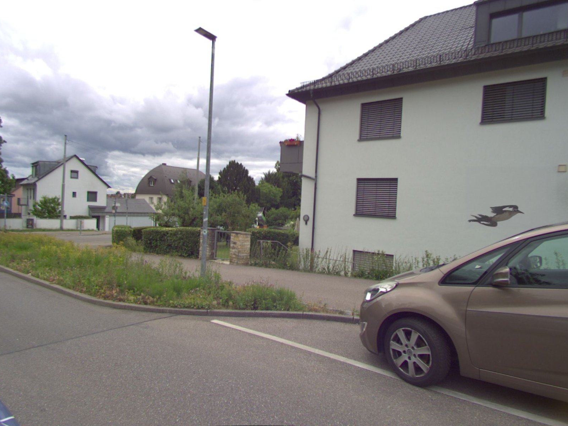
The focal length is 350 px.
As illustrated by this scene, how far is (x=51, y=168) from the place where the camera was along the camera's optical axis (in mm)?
42825

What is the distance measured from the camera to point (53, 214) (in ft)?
118

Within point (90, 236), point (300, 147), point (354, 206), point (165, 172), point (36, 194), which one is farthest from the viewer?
point (165, 172)

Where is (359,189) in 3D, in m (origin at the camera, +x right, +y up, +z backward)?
(2.86, 0.88, -13.81)

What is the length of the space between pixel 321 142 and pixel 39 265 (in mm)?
10694

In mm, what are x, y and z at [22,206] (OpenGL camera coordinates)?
(-37354, 917, -48174)

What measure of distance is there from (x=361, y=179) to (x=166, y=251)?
8.63m

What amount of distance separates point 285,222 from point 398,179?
3204 centimetres

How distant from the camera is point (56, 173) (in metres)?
40.6

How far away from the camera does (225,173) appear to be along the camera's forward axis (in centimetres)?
6205

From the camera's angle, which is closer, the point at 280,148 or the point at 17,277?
the point at 17,277

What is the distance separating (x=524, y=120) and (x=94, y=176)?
45.3 meters

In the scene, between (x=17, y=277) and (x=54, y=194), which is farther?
(x=54, y=194)

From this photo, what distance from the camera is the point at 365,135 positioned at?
13552 millimetres

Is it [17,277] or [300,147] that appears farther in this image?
[300,147]

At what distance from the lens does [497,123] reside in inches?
437

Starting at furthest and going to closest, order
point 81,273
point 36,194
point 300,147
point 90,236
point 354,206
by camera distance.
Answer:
point 36,194, point 90,236, point 300,147, point 354,206, point 81,273

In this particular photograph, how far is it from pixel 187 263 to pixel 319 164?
650 centimetres

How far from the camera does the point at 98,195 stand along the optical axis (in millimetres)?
44065

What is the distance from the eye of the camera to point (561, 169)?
10292 millimetres

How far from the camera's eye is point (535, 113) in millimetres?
10773

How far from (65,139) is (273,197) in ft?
132

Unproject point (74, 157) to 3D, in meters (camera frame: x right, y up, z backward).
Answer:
(-25.74, 6.58, -41.75)
